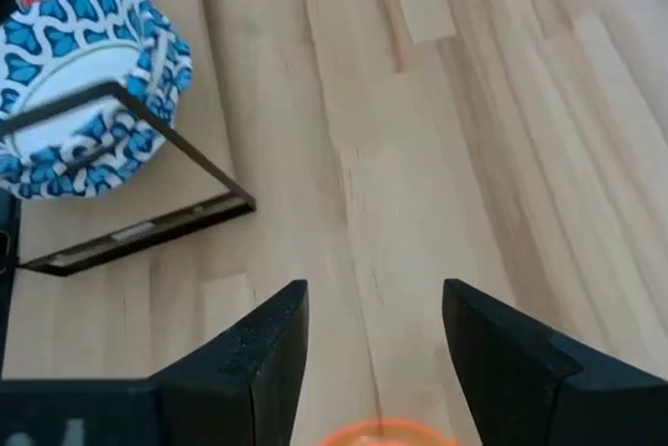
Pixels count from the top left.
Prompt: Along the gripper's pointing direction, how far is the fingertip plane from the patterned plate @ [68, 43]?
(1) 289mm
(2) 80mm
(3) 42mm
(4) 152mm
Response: 1

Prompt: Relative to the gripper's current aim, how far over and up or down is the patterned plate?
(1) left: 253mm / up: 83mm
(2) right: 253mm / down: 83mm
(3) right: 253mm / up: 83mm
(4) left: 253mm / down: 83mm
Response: 1

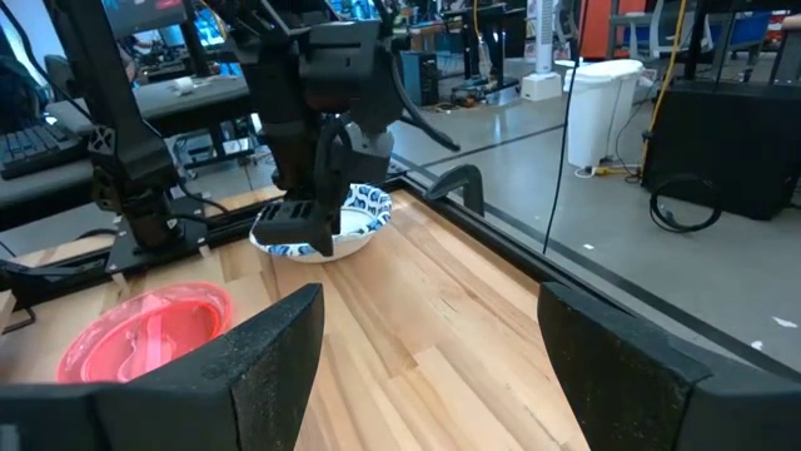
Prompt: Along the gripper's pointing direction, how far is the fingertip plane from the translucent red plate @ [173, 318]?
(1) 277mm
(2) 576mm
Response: 1

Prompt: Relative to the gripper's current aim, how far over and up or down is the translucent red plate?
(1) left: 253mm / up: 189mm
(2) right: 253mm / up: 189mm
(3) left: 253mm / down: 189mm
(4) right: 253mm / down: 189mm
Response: 3

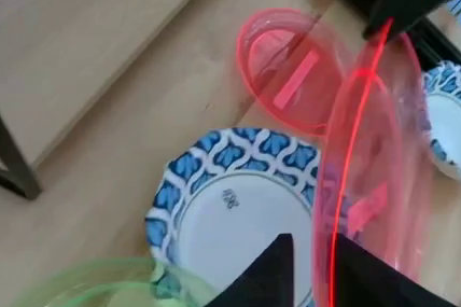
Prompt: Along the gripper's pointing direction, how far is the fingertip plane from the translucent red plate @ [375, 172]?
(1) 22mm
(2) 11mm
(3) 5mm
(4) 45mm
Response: 1

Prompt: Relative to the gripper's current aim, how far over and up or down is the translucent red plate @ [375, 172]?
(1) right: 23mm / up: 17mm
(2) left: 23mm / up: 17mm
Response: 1

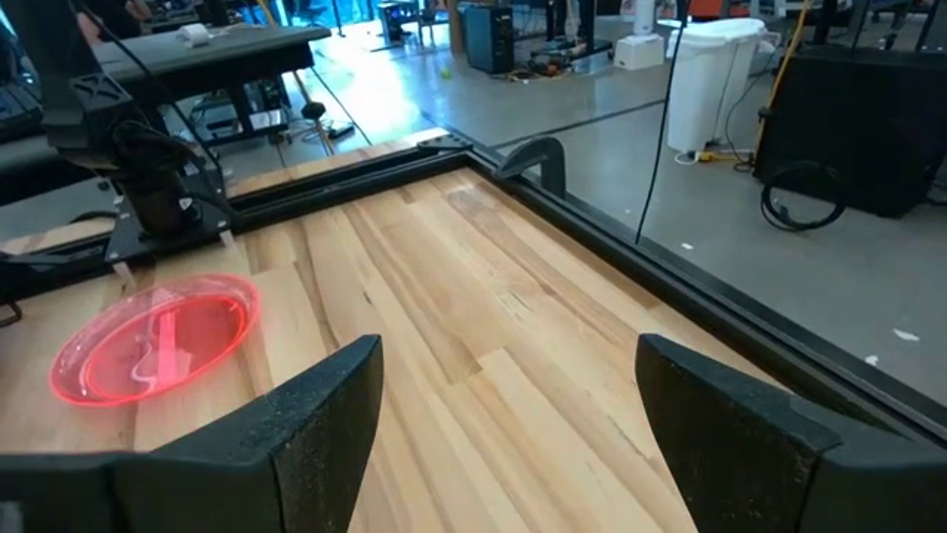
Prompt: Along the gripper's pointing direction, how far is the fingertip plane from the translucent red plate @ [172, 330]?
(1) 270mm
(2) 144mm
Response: 1

